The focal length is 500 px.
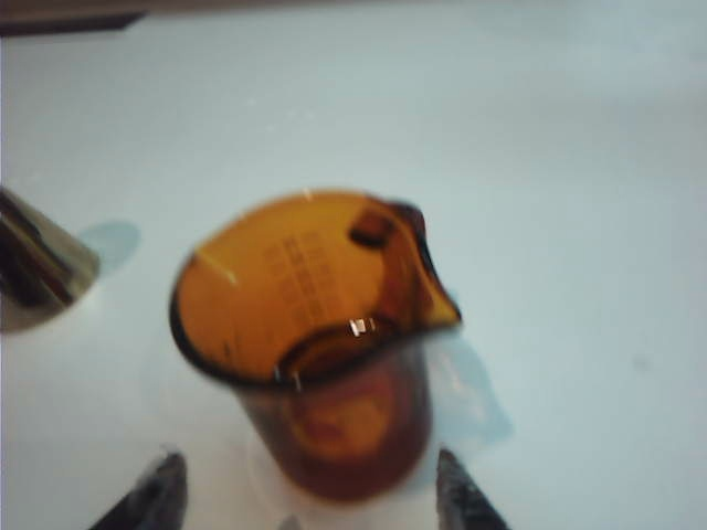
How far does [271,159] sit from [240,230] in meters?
0.15

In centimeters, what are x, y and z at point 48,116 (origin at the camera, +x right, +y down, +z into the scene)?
(-23.6, -11.1, 38.2)

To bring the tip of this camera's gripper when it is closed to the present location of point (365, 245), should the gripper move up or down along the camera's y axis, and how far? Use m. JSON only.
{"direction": "up", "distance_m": 0.042}

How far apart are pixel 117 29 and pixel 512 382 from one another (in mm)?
547

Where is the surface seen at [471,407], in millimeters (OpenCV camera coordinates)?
(34, 44, 152)

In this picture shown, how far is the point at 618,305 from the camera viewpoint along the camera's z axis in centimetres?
16.9

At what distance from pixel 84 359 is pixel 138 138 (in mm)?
181

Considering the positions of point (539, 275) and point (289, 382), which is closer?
point (289, 382)

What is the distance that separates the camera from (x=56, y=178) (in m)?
0.31

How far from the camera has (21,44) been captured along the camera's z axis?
55.0 centimetres

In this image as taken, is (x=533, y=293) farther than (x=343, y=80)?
No

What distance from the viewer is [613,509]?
12.6 cm

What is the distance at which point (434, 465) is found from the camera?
0.14 m

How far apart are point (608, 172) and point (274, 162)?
0.540 feet

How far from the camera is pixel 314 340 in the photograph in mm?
161

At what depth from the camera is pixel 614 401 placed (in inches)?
5.73

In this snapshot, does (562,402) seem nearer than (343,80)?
Yes

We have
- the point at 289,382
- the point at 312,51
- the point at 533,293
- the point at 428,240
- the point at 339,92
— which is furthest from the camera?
the point at 312,51

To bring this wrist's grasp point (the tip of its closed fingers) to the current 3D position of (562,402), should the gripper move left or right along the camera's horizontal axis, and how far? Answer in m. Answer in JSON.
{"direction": "right", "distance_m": 0.068}

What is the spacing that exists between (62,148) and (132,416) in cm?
24.2

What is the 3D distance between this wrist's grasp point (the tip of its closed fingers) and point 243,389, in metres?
0.02

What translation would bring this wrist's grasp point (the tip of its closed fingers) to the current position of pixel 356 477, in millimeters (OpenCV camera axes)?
(8, 18, 33)

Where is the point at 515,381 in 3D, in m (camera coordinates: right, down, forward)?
(0.048, 0.036, 0.155)

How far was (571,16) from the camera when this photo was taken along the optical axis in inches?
13.44

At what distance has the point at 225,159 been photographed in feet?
0.94

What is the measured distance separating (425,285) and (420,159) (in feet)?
0.49

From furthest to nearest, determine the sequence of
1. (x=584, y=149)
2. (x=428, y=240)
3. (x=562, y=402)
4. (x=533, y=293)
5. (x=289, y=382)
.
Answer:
(x=584, y=149) → (x=428, y=240) → (x=533, y=293) → (x=562, y=402) → (x=289, y=382)
